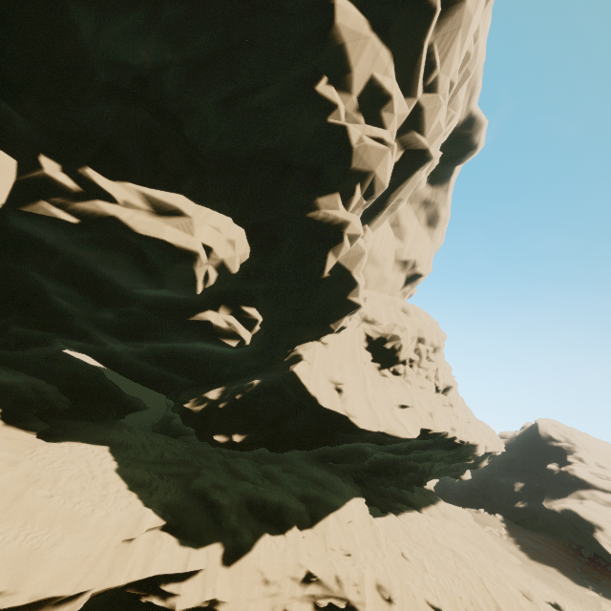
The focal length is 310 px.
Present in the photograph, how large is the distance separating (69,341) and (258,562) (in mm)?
14112

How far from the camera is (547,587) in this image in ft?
116

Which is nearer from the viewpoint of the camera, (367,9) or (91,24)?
(91,24)

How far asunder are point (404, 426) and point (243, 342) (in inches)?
325

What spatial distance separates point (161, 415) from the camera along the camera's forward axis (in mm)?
61781

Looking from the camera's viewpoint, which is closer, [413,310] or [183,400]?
[183,400]

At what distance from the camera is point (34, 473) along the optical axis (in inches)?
409

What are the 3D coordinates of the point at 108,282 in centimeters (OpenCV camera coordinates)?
(-795, -94, 1232)

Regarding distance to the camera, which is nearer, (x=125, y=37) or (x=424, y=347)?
(x=125, y=37)

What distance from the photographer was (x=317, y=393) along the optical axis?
1323 centimetres

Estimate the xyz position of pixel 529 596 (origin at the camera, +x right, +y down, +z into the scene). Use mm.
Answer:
(14484, 18808, 19766)

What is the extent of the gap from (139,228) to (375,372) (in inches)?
560

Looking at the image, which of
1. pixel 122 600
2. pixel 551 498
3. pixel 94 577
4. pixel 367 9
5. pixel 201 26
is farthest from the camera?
pixel 551 498

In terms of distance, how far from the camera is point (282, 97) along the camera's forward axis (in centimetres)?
1295

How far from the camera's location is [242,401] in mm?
14117

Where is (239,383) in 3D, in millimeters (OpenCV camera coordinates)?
(-3380, 3964, 15562)

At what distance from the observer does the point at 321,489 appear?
17047mm

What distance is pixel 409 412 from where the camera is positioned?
50.1 ft

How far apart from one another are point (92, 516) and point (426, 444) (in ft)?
60.5

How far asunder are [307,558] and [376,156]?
17.7 m

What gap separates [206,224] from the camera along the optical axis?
10.9 meters

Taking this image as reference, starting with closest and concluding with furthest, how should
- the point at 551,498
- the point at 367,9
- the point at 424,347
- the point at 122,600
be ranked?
1. the point at 122,600
2. the point at 367,9
3. the point at 424,347
4. the point at 551,498

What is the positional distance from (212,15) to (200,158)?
493cm
